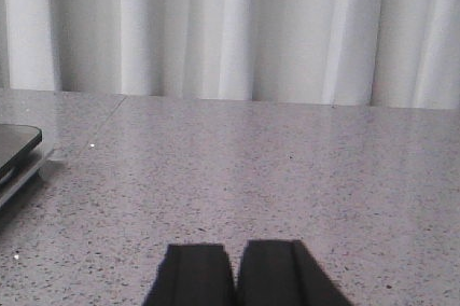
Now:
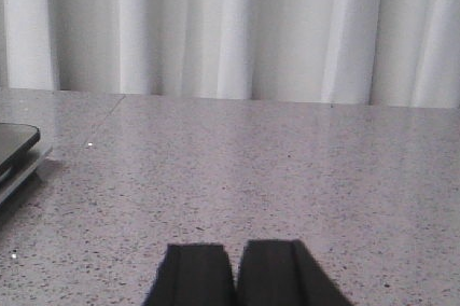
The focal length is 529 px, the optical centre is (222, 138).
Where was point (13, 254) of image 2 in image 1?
[16, 255]
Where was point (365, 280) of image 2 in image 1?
[367, 281]
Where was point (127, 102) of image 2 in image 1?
[129, 103]
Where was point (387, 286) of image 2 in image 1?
[388, 287]
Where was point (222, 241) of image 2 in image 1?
[224, 242]
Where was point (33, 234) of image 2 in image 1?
[36, 235]
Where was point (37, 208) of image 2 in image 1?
[39, 209]
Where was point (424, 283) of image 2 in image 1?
[426, 285]
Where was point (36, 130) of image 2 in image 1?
[38, 131]
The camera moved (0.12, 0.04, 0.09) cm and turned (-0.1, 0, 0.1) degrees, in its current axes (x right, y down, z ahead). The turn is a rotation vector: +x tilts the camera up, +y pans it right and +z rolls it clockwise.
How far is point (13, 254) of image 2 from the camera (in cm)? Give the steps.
Match in image 1: (16, 255)
Lens distortion: small
Corrected for the turn = (16, 255) rotated by (0.1, 0, -0.1) degrees = (16, 254)
Shift in x = 16 − 13 = 3 px, too small to triangulate
Estimated depth ≈ 32.9 cm
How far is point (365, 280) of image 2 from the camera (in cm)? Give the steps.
Match in image 1: (367, 281)
Lens distortion: small
Corrected for the turn = (367, 281) rotated by (0.1, 0, -0.1) degrees = (367, 280)
Shift in x = 367 − 365 = 2 px, too small to triangulate
Estimated depth ≈ 32.2 cm
